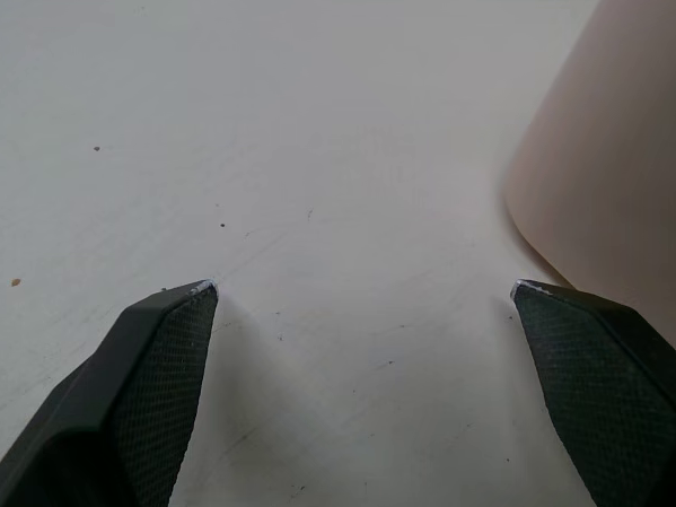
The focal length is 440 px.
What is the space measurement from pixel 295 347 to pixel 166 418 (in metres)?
0.04

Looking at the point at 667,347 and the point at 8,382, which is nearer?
the point at 667,347

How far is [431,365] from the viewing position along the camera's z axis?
4.19 inches

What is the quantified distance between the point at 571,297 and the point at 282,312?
0.06 m

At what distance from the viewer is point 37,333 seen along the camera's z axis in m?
0.10

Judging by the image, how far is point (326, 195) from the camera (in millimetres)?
128

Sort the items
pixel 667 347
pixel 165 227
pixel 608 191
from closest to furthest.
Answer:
pixel 667 347, pixel 608 191, pixel 165 227

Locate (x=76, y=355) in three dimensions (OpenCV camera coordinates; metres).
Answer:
(-0.061, 0.024, 0.101)

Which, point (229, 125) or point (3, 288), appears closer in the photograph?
point (3, 288)

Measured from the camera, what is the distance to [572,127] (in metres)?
0.10

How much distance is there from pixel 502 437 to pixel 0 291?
0.407ft

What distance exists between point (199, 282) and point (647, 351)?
8.3 centimetres

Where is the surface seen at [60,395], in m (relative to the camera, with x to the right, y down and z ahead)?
(-0.039, 0.020, 0.061)

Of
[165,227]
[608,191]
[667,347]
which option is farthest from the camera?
[165,227]

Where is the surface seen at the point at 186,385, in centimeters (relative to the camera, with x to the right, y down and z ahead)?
(-2.8, 2.5, 8.2)

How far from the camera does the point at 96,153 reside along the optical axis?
0.13 m

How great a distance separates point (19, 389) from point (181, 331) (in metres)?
0.05

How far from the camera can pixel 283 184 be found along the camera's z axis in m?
0.13

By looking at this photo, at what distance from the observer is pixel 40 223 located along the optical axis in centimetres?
11.6

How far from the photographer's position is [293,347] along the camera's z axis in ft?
0.34

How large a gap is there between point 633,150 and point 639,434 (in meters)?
0.05

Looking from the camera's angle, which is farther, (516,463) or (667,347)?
(516,463)

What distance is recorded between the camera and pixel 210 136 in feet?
0.44
